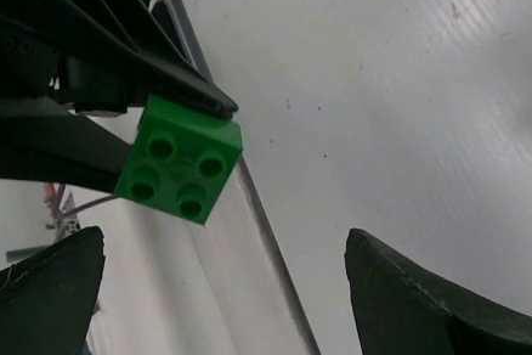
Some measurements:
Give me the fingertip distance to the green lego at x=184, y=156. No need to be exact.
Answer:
~1 inch
